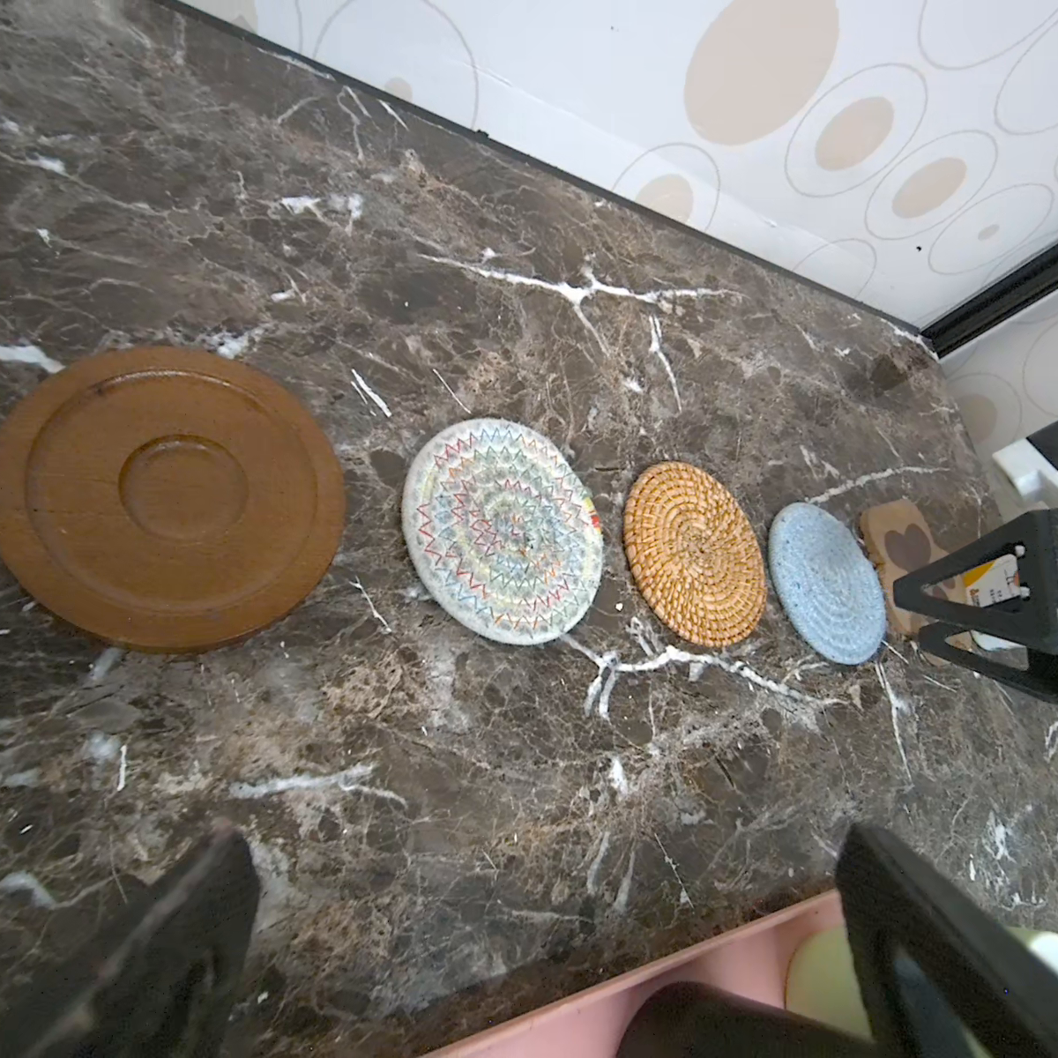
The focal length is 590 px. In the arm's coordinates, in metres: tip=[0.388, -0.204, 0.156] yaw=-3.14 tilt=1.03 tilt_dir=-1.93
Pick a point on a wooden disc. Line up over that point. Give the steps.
Wooden disc: at (163, 479)
Where the gripper would land: (328, 860)
Offset right in the picture ≈ -0.078 m
Offset up in the picture ≈ 0.115 m
Picture right, in the arm's axes = (cos(yaw), sin(yaw)) = (cos(-3.14), sin(-3.14)) = (-1.000, -0.002)
Picture up, in the arm's axes = (-sin(yaw), cos(yaw)) = (0.002, -1.000)
Move = offset right × picture right + offset up × picture up = -0.078 × (-1.000, -0.002) + 0.115 × (0.002, -1.000) = (0.078, -0.115) m
Target = tip + move = (0.388, -0.204) + (0.078, -0.115) = (0.466, -0.319) m
Length of the move = √(0.078² + (-0.115)²) = 0.139 m
Lined up to begin with (within 0.02 m)? 0.139 ≥ 0.02, so no
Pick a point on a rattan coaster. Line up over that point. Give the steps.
Rattan coaster: at (692, 548)
Where the gripper would land: (328, 860)
Offset right in the picture ≈ 0.180 m
Offset up in the picture ≈ 0.149 m
Picture right, in the arm's axes = (cos(yaw), sin(yaw)) = (cos(-3.14), sin(-3.14)) = (-1.000, -0.002)
Picture up, in the arm's axes = (-sin(yaw), cos(yaw)) = (0.002, -1.000)
Move = offset right × picture right + offset up × picture up = 0.180 × (-1.000, -0.002) + 0.149 × (0.002, -1.000) = (-0.180, -0.149) m
Target = tip + move = (0.388, -0.204) + (-0.180, -0.149) = (0.208, -0.353) m
Length of the move = √((-0.180)² + (-0.149)²) = 0.234 m
Lined up to begin with (within 0.02 m)? 0.234 ≥ 0.02, so no
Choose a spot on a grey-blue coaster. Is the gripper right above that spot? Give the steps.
Grey-blue coaster: at (828, 585)
Where the gripper would land: (328, 860)
Offset right in the picture ≈ 0.298 m
Offset up in the picture ≈ 0.149 m
Picture right, in the arm's axes = (cos(yaw), sin(yaw)) = (cos(-3.14), sin(-3.14)) = (-1.000, -0.002)
Picture up, in the arm's axes = (-sin(yaw), cos(yaw)) = (0.002, -1.000)
Move = offset right × picture right + offset up × picture up = 0.298 × (-1.000, -0.002) + 0.149 × (0.002, -1.000) = (-0.298, -0.150) m
Target = tip + move = (0.388, -0.204) + (-0.298, -0.150) = (0.090, -0.354) m
Length of the move = √((-0.298)² + (-0.150)²) = 0.334 m
Lined up (within 0.02 m)? 0.334 ≥ 0.02, so no
